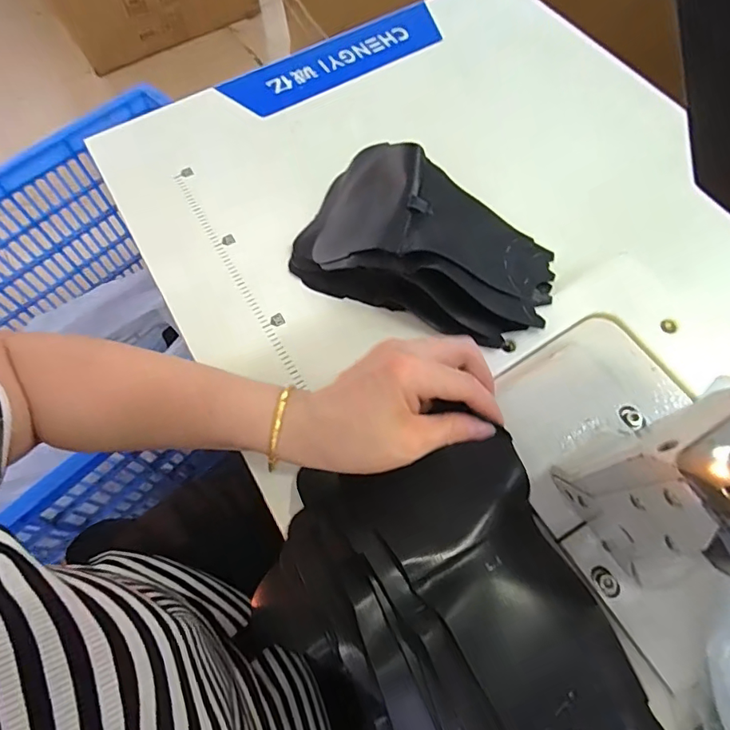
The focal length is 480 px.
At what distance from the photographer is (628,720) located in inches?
10.41

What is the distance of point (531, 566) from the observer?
285 mm

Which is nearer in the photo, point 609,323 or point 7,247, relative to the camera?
point 609,323

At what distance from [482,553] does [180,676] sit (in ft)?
0.556

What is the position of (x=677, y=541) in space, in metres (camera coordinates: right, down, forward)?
(0.140, 0.079, 0.216)

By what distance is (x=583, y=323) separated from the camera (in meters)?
0.371

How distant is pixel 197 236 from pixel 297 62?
25.8 centimetres

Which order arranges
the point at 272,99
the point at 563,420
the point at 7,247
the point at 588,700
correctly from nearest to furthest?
the point at 588,700 < the point at 563,420 < the point at 272,99 < the point at 7,247

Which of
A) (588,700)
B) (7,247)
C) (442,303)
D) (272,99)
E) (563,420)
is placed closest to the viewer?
(588,700)

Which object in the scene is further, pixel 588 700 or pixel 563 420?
pixel 563 420

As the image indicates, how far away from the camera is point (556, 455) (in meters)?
0.332

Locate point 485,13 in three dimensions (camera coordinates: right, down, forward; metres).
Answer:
(0.142, -0.415, 0.572)

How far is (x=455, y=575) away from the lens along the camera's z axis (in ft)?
0.914

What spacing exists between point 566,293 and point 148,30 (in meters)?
1.980

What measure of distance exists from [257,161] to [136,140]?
125mm

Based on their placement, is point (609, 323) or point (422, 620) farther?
point (609, 323)

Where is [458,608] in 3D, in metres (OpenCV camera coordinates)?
(0.052, 0.135, 0.270)

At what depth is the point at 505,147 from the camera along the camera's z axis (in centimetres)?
53.9

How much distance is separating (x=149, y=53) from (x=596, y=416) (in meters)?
2.118

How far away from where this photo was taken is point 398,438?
11.16 inches

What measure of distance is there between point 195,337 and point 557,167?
0.427 metres

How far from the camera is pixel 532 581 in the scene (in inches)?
11.10

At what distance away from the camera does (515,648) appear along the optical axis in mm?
264
